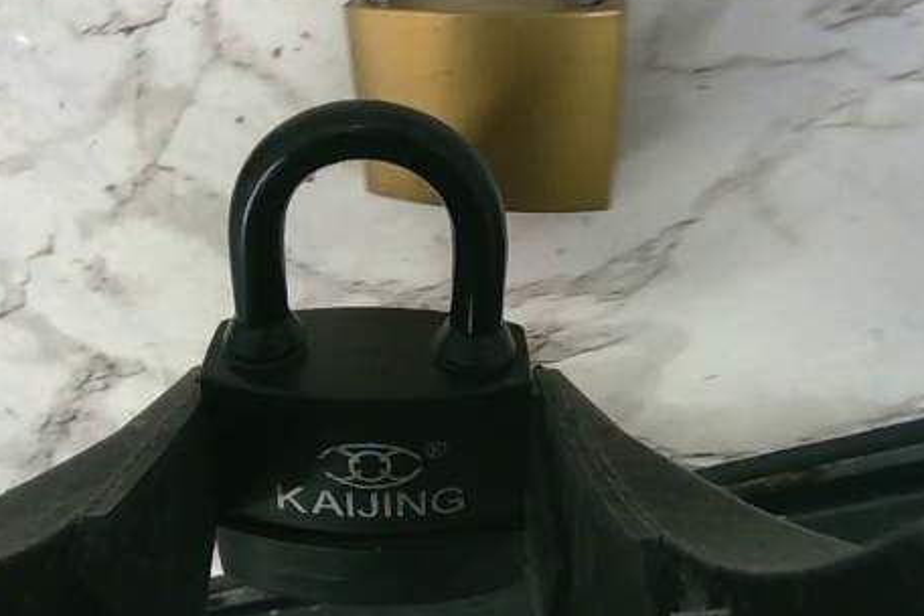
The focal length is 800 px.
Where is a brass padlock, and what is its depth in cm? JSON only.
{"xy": [519, 65], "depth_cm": 15.7}
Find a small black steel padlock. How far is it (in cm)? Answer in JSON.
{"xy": [369, 424], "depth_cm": 12.9}
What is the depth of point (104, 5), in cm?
18.9
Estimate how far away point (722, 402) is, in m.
0.219
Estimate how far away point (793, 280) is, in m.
0.190
